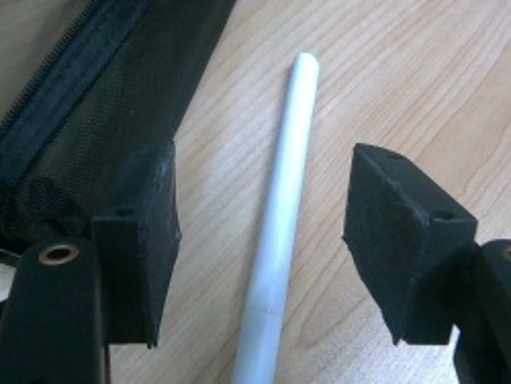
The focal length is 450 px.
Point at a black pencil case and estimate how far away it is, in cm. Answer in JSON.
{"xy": [23, 150], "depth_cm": 11.0}
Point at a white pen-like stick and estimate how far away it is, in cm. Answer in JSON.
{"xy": [268, 282], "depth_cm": 15.1}
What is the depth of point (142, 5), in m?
0.131
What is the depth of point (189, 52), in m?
0.169
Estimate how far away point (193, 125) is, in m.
0.195
